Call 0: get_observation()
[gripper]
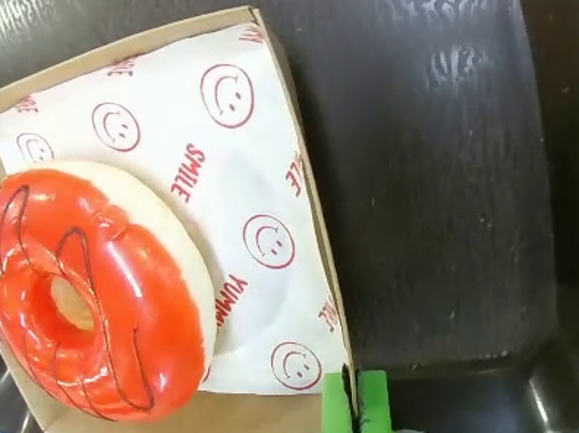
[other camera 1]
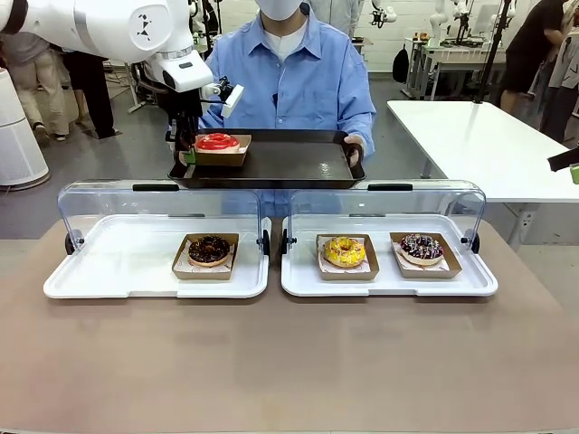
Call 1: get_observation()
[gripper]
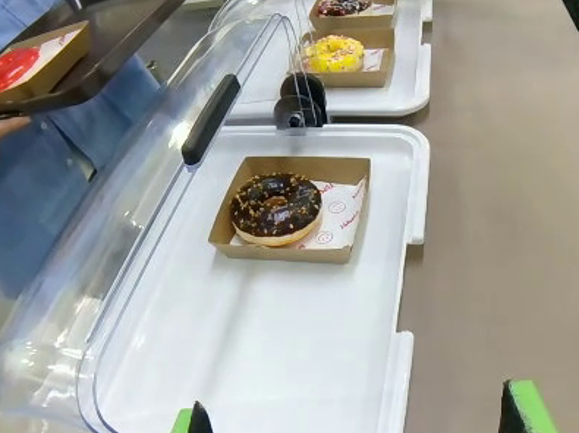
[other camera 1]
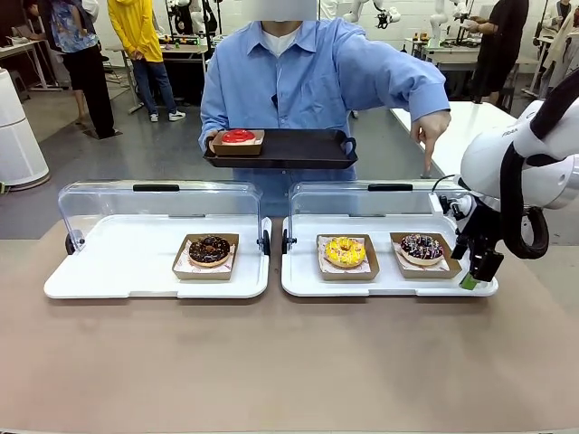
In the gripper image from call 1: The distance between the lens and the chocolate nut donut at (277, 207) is 528 millimetres.
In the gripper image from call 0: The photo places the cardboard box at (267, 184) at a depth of 150 millimetres.
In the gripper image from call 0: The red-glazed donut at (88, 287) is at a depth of 144 millimetres.
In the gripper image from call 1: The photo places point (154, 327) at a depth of 481 millimetres.
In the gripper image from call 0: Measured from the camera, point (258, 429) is 173 millimetres away.
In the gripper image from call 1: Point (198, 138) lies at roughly 334 millimetres from the camera.
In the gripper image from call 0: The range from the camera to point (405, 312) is 192 millimetres.
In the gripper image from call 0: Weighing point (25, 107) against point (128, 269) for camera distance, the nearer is point (128, 269).
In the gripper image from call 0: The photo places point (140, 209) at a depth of 144 millimetres.
